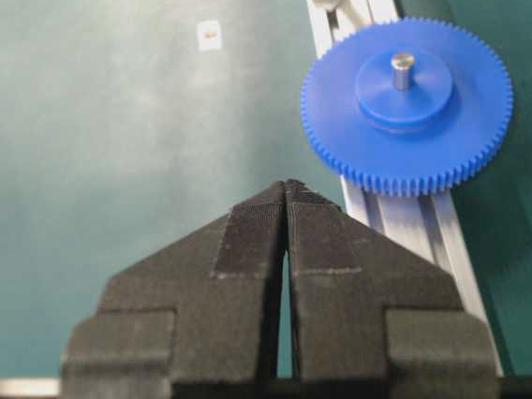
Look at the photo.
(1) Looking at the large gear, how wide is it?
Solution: Approximately 115 millimeters.
